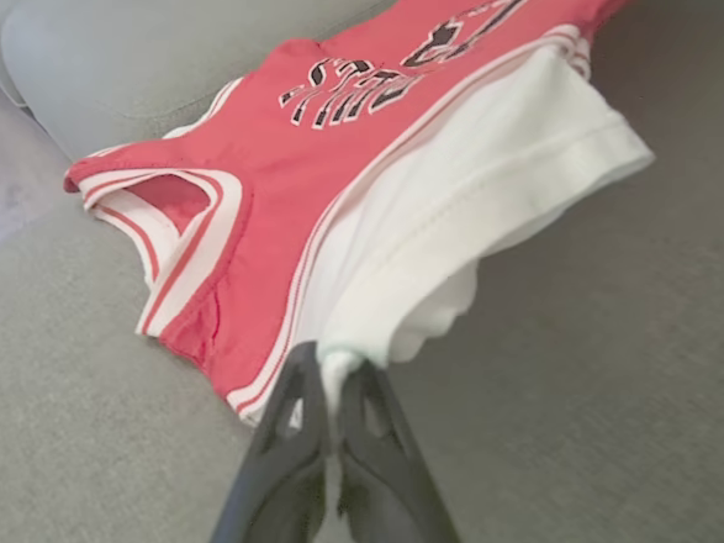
<question>Need depth of pixel [226, 254] from the camera. (Unit: mm) Return JSON.</question>
<answer>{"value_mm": 243}</answer>
<question>Give me the depth of pixel [439, 401]. (Unit: mm) Return JSON.</question>
<answer>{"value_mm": 191}</answer>
<question>Which is nearest the camera out of pixel [718, 140] and pixel [53, 261]? Return JSON.</question>
<answer>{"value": "pixel [718, 140]"}</answer>
<question>Tell me the distance between pixel [718, 140] and pixel [439, 401]. (Unit: mm) Return JSON.</question>
<answer>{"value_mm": 167}</answer>
<question>Estimate depth: pixel [564, 175]. (Unit: mm) Return JSON.</question>
<answer>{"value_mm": 131}</answer>
<question>Give me the range from the camera to pixel [523, 427]. (Unit: mm) Return JSON.</question>
<answer>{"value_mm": 180}</answer>
<question>Camera distance of pixel [114, 36] (mm)? Return JSON.</question>
<answer>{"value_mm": 787}</answer>
